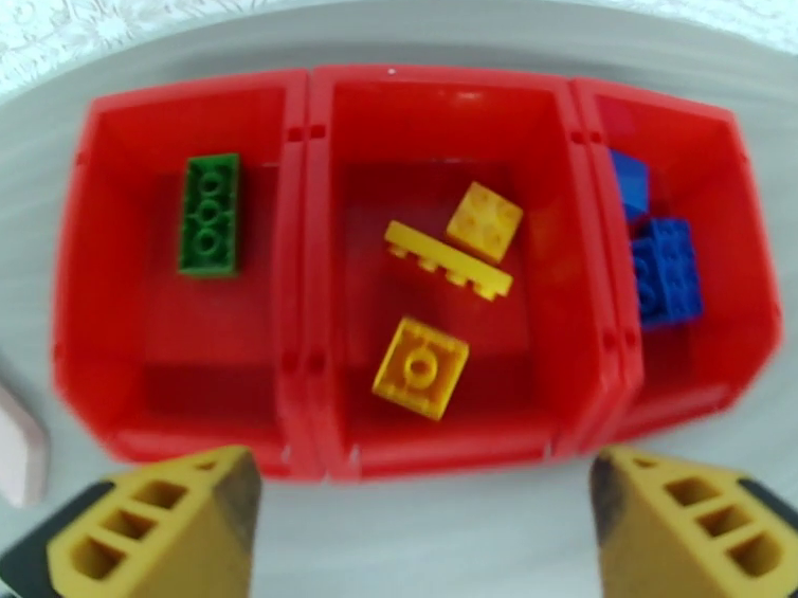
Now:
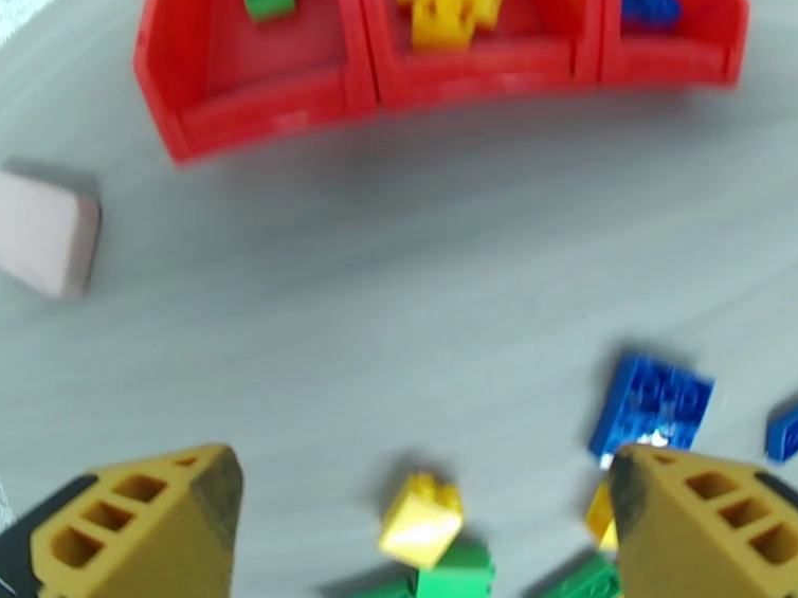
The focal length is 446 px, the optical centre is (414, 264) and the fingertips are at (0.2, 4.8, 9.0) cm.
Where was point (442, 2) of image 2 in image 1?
[412, 366]
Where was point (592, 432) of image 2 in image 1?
out of view
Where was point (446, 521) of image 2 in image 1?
out of view
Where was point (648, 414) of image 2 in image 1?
out of view
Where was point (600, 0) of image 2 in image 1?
[610, 402]
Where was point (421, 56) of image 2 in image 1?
[376, 439]
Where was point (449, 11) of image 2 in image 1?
[418, 380]
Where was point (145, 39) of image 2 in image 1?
[62, 351]
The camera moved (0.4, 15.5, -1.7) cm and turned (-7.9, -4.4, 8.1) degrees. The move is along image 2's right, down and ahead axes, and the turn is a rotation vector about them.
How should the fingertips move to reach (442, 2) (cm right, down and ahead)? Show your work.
In image 1: (412, 366)
Lens distortion: too large to triangulate
Depth ≈ 20.7 cm
Right of the camera ≈ 1.5 cm
Down from the camera ≈ -14.0 cm
Offset = (right, down, depth) - fingertips = (1.5, -14.0, 20.7) - (0.2, 4.8, 9.0) = (1.3, -18.8, 11.7) cm
Between the fingers? no
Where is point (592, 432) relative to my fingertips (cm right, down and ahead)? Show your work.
In image 1: out of view, so can't triangulate
Depth ≈ 22.9 cm
Right of the camera ≈ 10.3 cm
Down from the camera ≈ 9.8 cm
Offset = (right, down, depth) - fingertips = (10.3, 9.8, 22.9) - (0.2, 4.8, 9.0) = (10.1, 5.0, 13.9) cm
Between the fingers? no
